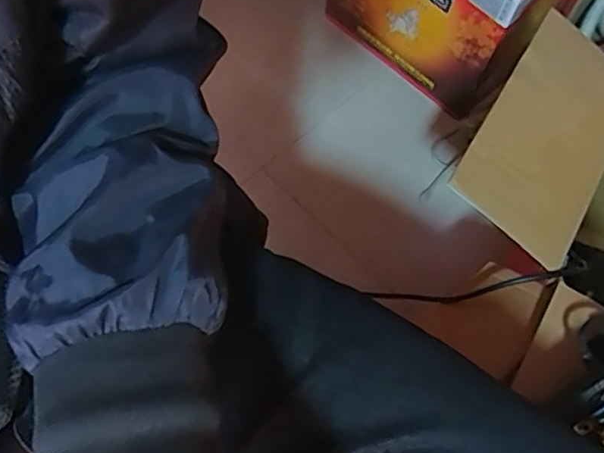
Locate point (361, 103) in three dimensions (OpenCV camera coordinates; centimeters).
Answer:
(10.2, -21.1, 102.3)

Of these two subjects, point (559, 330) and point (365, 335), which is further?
point (559, 330)

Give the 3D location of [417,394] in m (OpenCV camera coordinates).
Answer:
(0.067, 0.099, 0.343)

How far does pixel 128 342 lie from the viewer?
24.3 cm

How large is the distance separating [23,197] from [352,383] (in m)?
0.21

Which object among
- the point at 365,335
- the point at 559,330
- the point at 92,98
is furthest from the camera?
the point at 559,330

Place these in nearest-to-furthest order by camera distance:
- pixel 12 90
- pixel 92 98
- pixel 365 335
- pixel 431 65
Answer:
1. pixel 12 90
2. pixel 92 98
3. pixel 365 335
4. pixel 431 65

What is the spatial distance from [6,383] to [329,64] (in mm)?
857

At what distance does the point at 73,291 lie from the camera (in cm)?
24.0

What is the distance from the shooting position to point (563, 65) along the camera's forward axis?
2.119 feet

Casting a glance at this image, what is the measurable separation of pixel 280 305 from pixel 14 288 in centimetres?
16.3

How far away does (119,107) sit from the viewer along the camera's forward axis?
0.29 metres

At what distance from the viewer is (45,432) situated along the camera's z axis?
0.23 metres

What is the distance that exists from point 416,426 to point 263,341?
0.339ft

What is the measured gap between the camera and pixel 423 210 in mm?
935

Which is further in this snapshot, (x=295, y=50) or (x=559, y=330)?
(x=295, y=50)

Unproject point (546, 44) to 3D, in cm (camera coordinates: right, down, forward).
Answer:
(25.8, -19.3, 64.0)

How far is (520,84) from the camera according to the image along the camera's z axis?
24.85 inches

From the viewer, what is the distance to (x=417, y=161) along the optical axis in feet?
3.19

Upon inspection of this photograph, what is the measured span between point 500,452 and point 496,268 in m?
0.34

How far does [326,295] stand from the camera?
15.55 inches

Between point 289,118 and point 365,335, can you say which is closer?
point 365,335

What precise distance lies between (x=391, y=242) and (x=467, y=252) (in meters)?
0.11
